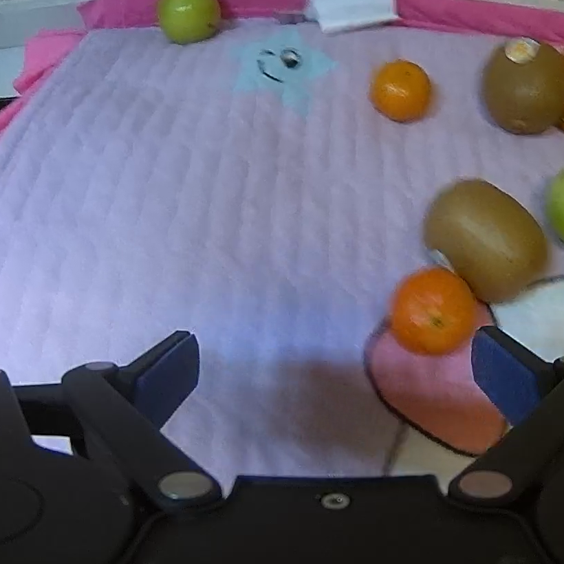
Planning a pinch grasp: is the brown kiwi @ <479, 230> narrower than the 3 cm finger gap?

No

Between the brown kiwi @ <479, 230> and the round green fruit @ <188, 12>, what's closest to the camera?

The brown kiwi

